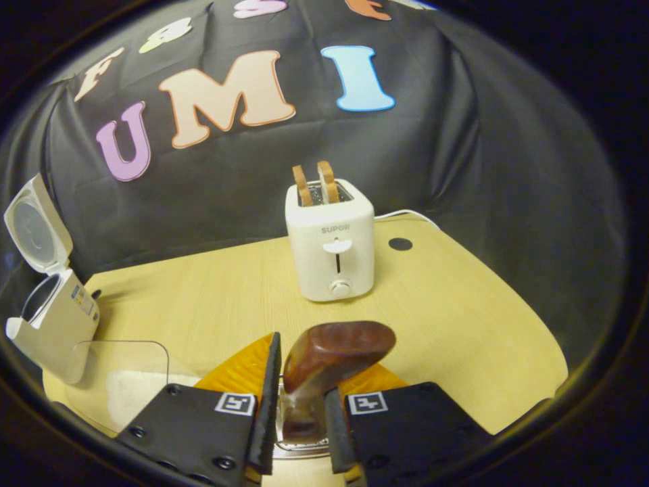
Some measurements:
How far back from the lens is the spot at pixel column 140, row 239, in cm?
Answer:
60.0
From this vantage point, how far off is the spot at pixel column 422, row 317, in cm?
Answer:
31.0
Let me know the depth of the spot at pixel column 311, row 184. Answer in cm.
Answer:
45.5
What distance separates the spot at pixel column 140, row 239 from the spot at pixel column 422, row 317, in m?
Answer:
0.910
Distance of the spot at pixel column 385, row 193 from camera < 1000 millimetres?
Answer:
yes
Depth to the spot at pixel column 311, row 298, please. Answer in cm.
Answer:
34.9
